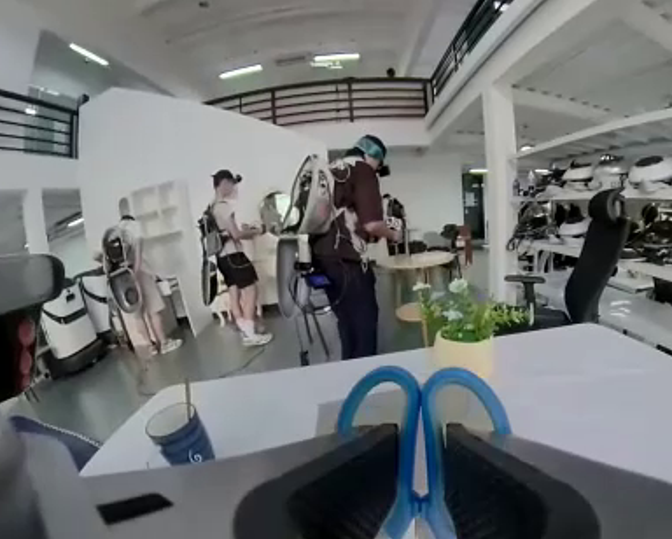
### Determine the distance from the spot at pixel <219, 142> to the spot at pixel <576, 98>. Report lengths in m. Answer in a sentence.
Going straight from the spot at pixel <219, 142> to the spot at pixel <576, 98> covers 4.66 metres.

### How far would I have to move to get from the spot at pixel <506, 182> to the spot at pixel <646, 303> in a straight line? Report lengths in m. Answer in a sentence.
The vector from the spot at pixel <506, 182> to the spot at pixel <646, 303> has a length of 1.71 metres.

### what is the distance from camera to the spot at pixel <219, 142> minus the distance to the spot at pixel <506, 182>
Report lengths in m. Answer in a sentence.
Depth-wise, the spot at pixel <219, 142> exceeds the spot at pixel <506, 182> by 1.14 metres.

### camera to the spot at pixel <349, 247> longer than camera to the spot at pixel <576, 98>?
No

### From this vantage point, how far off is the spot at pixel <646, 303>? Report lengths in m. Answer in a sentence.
From the lens, the spot at pixel <646, 303> is about 1.05 metres away.

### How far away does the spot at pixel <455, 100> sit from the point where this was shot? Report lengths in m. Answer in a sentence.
Looking through the camera, the spot at pixel <455, 100> is about 2.99 metres away.

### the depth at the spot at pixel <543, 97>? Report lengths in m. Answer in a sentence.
From the look of it, the spot at pixel <543, 97> is 2.38 metres from the camera.

